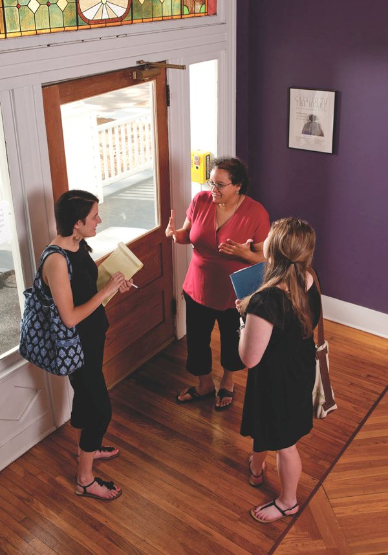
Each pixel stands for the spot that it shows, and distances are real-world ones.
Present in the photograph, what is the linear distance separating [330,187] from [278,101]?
733mm

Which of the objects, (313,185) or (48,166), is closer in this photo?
(48,166)

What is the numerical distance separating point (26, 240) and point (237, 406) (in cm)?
164

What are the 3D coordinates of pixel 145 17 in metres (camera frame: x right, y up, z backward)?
(-0.27, 1.48, -3.35)

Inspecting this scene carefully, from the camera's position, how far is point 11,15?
2588mm

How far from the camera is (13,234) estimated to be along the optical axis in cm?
293

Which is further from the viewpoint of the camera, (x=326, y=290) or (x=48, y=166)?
(x=326, y=290)

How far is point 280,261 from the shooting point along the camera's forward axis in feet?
7.55

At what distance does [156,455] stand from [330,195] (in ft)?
7.30

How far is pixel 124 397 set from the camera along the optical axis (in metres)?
3.75

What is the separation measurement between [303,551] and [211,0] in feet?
10.9

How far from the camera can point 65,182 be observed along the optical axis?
3.11 metres

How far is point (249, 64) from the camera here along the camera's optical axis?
14.2ft

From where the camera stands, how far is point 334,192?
425 cm

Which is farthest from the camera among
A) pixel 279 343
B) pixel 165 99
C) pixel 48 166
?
pixel 165 99

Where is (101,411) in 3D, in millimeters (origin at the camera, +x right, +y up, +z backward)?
(-449, -647, -2838)

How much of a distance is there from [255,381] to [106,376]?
1464 mm

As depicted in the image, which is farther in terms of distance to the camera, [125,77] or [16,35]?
[125,77]

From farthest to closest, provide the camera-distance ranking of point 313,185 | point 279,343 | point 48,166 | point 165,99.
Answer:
point 313,185 → point 165,99 → point 48,166 → point 279,343

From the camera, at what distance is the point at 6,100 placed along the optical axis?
2656mm

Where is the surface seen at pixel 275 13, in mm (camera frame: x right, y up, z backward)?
(567, 1832, -4066)

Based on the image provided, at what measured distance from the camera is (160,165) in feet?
12.2

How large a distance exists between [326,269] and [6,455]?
2625mm
